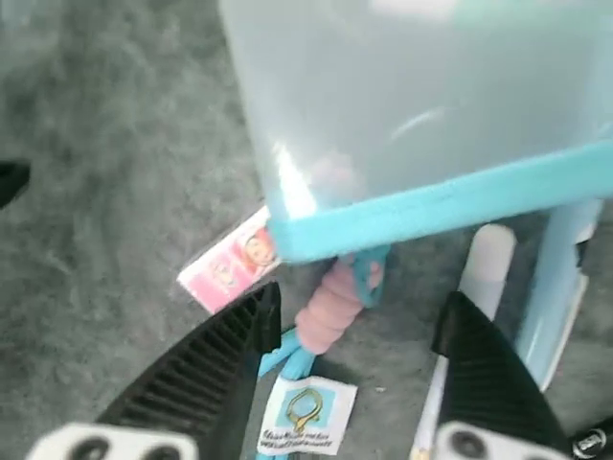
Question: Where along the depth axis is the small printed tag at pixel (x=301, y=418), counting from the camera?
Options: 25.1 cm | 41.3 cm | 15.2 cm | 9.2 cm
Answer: 15.2 cm

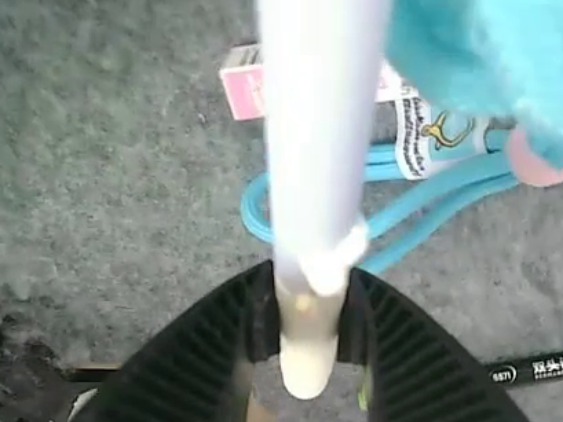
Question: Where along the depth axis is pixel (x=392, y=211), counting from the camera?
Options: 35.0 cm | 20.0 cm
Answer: 20.0 cm

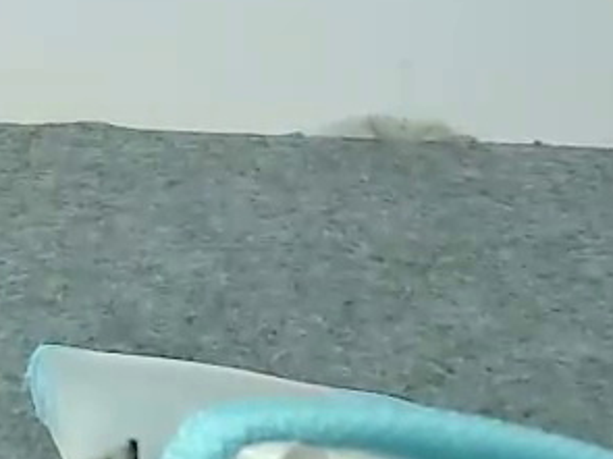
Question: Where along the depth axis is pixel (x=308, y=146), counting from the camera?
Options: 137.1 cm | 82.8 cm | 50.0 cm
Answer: 50.0 cm

